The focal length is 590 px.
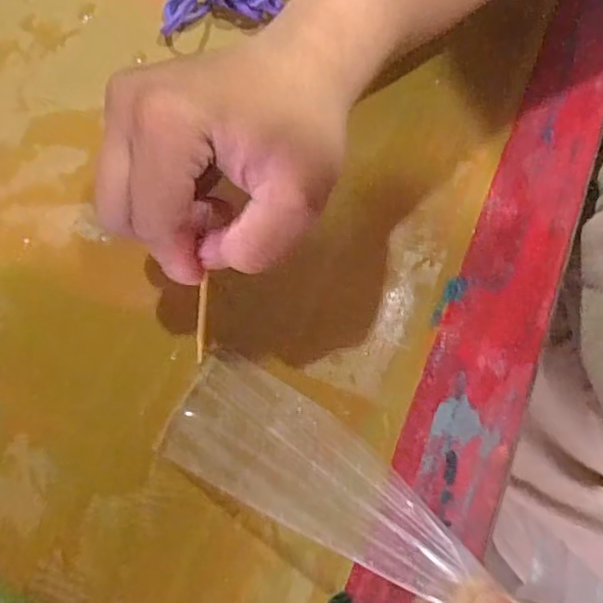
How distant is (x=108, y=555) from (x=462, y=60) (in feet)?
0.835

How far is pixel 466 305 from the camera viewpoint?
235mm

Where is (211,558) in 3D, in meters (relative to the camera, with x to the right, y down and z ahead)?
(-0.028, 0.087, 0.217)

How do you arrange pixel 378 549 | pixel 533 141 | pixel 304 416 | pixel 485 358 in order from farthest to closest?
1. pixel 533 141
2. pixel 485 358
3. pixel 304 416
4. pixel 378 549

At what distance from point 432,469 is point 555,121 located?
16.8cm

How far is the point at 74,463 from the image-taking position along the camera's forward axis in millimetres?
233

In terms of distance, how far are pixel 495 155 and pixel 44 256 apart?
0.199 metres

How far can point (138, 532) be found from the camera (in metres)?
0.223

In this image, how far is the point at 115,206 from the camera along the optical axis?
0.213 metres

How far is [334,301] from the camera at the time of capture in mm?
243

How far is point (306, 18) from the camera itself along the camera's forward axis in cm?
20.8

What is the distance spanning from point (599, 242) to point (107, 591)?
22.9 cm

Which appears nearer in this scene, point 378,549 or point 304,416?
point 378,549

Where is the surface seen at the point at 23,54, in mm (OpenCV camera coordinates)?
(-133, -123, 305)

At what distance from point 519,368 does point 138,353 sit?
0.486 feet

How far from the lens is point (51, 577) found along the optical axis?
222 millimetres

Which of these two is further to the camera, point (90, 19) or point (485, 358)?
point (90, 19)

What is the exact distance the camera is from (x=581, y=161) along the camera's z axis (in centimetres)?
25.0

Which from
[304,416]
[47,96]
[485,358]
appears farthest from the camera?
[47,96]

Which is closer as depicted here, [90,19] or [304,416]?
[304,416]

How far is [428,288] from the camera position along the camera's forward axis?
240mm

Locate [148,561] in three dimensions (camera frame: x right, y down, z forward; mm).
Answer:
(-49, 87, 219)

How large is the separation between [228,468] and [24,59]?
22.9 cm
